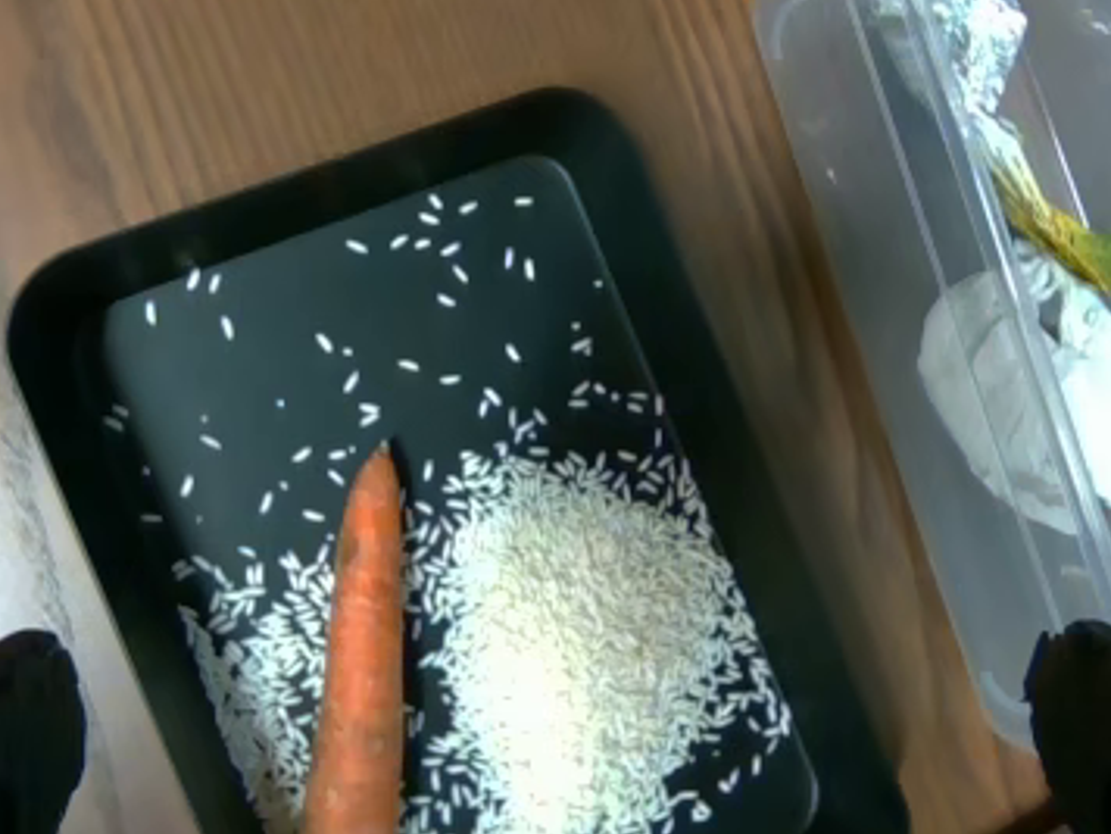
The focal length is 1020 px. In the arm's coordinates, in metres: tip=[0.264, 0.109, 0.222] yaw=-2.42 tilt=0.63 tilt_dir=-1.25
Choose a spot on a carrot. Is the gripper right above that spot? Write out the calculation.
Carrot: at (351, 807)
Spot straight below the gripper: (342, 518)
Gap right in the picture ≈ 0.005 m
Gap up in the picture ≈ -0.079 m
Picture right, in the arm's axes = (cos(yaw), sin(yaw)) = (cos(-2.42), sin(-2.42)) = (-0.751, -0.661)
Picture up, in the arm's axes = (-sin(yaw), cos(yaw)) = (0.661, -0.751)
Move = gap right × picture right + gap up × picture up = 0.005 × (-0.751, -0.661) + (-0.079) × (0.661, -0.751) = (-0.056, 0.056) m
New position = tip + move = (0.264, 0.109) + (-0.056, 0.056) = (0.208, 0.165) m
Length of the move = √((-0.056)² + 0.056²) = 0.079 m
Lined up (within 0.02 m)? 0.079 ≥ 0.02, so no
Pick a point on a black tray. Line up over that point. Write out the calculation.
Black tray: at (538, 148)
Spot straight below the gripper: (342, 518)
Gap right in the picture ≈ 0.060 m
Gap up in the picture ≈ 0.119 m
Picture right, in the arm's axes = (cos(yaw), sin(yaw)) = (cos(-2.42), sin(-2.42)) = (-0.751, -0.661)
Picture up, in the arm's axes = (-sin(yaw), cos(yaw)) = (0.661, -0.751)
Move = gap right × picture right + gap up × picture up = 0.060 × (-0.751, -0.661) + 0.119 × (0.661, -0.751) = (0.034, -0.129) m
New position = tip + move = (0.264, 0.109) + (0.034, -0.129) = (0.298, -0.020) m
Length of the move = √(0.034² + (-0.129)²) = 0.133 m
Lined up to begin with (within 0.02 m)? 0.133 ≥ 0.02, so no
